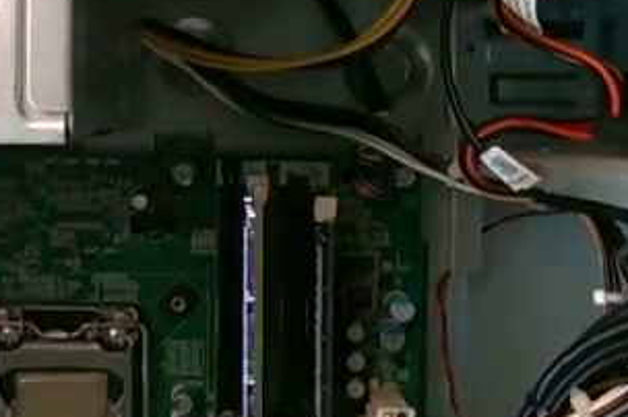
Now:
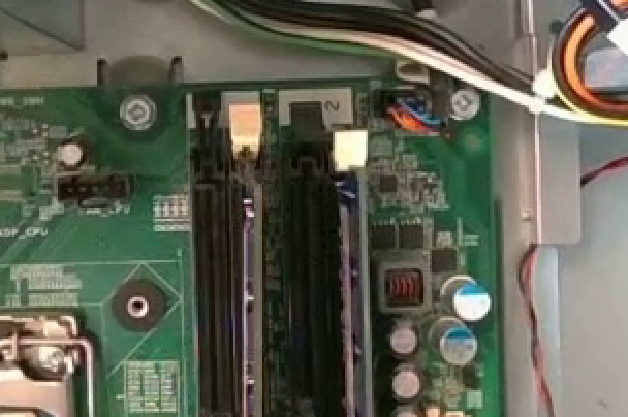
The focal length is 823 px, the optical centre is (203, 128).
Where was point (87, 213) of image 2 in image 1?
[147, 240]
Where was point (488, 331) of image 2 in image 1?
[414, 329]
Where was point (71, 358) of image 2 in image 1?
[132, 337]
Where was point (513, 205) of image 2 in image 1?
[436, 244]
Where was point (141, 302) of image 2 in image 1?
[180, 301]
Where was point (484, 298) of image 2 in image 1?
[410, 307]
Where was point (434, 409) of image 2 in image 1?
[375, 380]
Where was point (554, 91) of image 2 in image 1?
[460, 175]
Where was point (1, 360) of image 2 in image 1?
[84, 337]
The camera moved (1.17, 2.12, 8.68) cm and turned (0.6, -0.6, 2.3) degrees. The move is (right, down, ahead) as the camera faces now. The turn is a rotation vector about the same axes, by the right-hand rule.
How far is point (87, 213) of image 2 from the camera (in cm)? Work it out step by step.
Same point in image 1: (147, 240)
Lens distortion: small
With the camera's turn undone = (147, 240) rotated by (-0.6, 0.6, -2.3) degrees = (160, 251)
Disparity in x = 160 − 87 = 73 px
Pixels from centre = 160 − 203 = -43 px
Depth = (focal length × move right − pixels from centre × move ahead) ÷ disparity = (823 × 1.17 − (-43) × 8.68) ÷ 73 = (962.91 − (-373.24)) ÷ 73 = 1336.15 ÷ 73 = 18.3 cm
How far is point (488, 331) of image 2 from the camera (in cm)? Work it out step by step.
Same point in image 1: (414, 329)
Lens distortion: small
With the camera's turn undone = (414, 329) rotated by (-0.6, 0.6, -2.3) degrees = (432, 330)
Disparity in x = 432 − 488 = -56 px
Pixels from centre = 432 − 203 = 229 px
Depth = (focal length × move right − pixels from centre × move ahead) ÷ disparity = (823 × 1.17 − 229 × 8.68) ÷ (-56) = (962.91 − 1987.72) ÷ (-56) = -1024.81 ÷ (-56) = 18.3 cm
